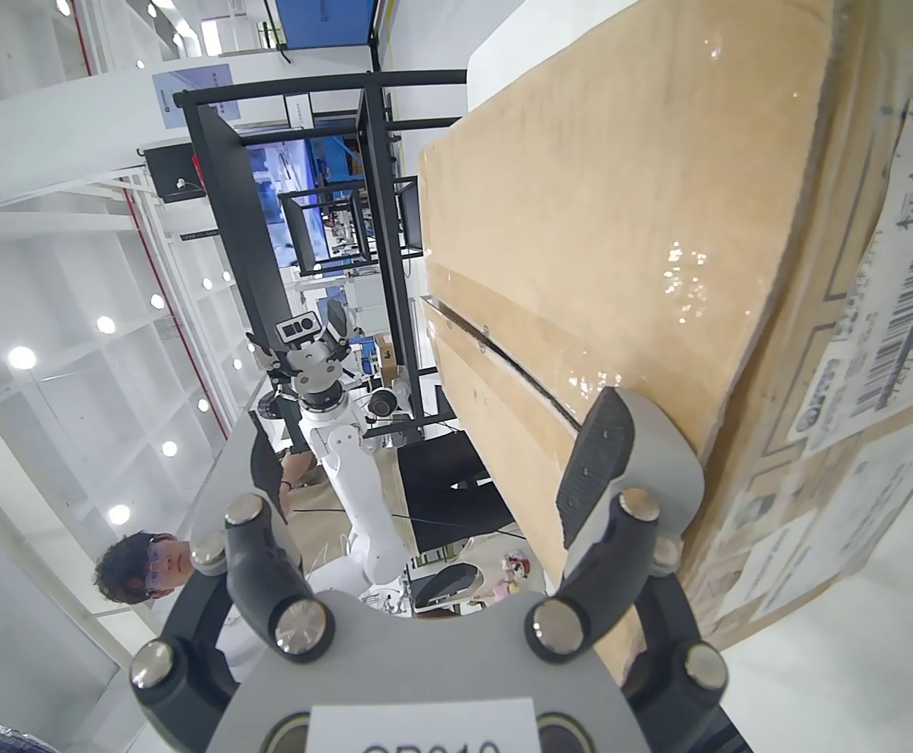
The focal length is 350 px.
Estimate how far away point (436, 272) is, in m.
0.278
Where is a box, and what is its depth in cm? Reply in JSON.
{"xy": [715, 147], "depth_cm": 6.1}
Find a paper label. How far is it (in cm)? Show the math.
Pixel: (473, 725)
Endpoints: (309, 725), (536, 725)
Span in pixels = 536 − 309 = 227 px
Physical span ≈ 3.2 cm
Depth = focal length × physical span ÷ span in pixels = 350 × 3.2 ÷ 227 = 4.9 cm
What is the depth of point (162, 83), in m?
2.506
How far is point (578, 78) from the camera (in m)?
0.092
